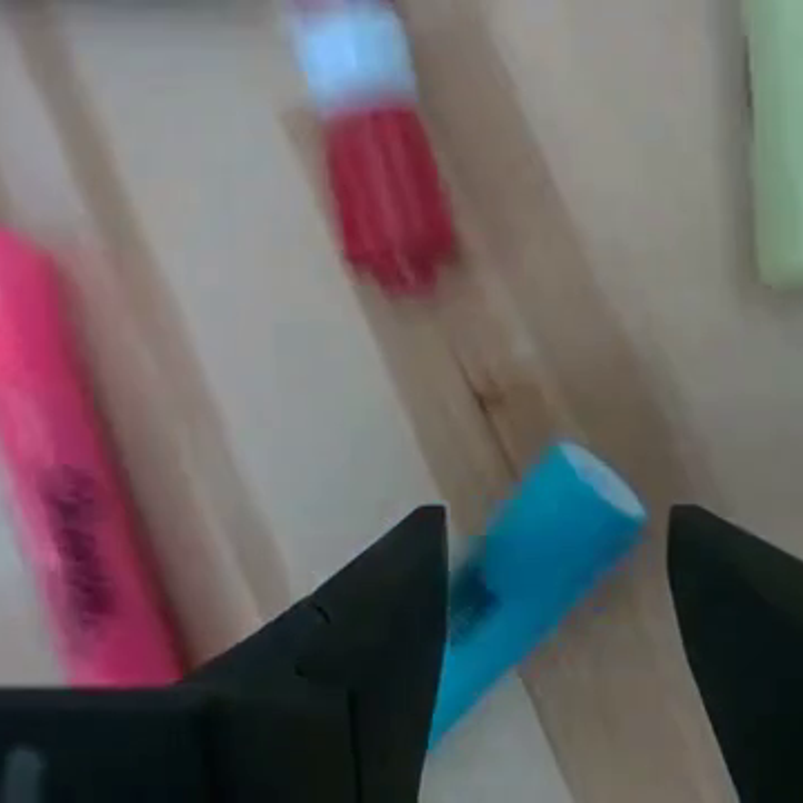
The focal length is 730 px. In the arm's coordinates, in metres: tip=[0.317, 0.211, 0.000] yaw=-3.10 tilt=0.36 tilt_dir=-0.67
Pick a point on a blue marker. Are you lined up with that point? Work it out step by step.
Blue marker: pixel (520, 556)
Spot straight below the gripper: (561, 530)
Gap right in the image ~ -0.005 m
Gap up in the image ~ -0.003 m
Image right, in the arm's axes = (cos(yaw), sin(yaw)) = (cos(-3.10), sin(-3.10)) = (-0.999, -0.042)
Image up, in the arm's axes = (-sin(yaw), cos(yaw)) = (0.042, -0.999)
Move = gap right * image right + gap up * image up = -0.005 * (-0.999, -0.042) + (-0.003) * (0.042, -0.999) = (0.005, 0.003) m
Target = tip + move = (0.317, 0.211) + (0.005, 0.003) = (0.322, 0.214) m
Distance to move = sqrt(0.005**2 + 0.003**2) = 0.006 m
Lined up (within 0.02 m)? 0.006 < 0.02, so yes
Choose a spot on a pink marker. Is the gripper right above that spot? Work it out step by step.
Pink marker: pixel (30, 456)
Spot straight below the gripper: (561, 530)
Gap right in the image ~ -0.094 m
Gap up in the image ~ 0.006 m
Image right, in the arm's axes = (cos(yaw), sin(yaw)) = (cos(-3.10), sin(-3.10)) = (-0.999, -0.042)
Image up, in the arm's axes = (-sin(yaw), cos(yaw)) = (0.042, -0.999)
Move = gap right * image right + gap up * image up = -0.094 * (-0.999, -0.042) + 0.006 * (0.042, -0.999) = (0.094, -0.002) m
Target = tip + move = (0.317, 0.211) + (0.094, -0.002) = (0.411, 0.209) m
Distance to move = sqrt(0.094**2 + (-0.002)**2) = 0.094 m
Lined up (within 0.02 m)? 0.094 >= 0.02, so no
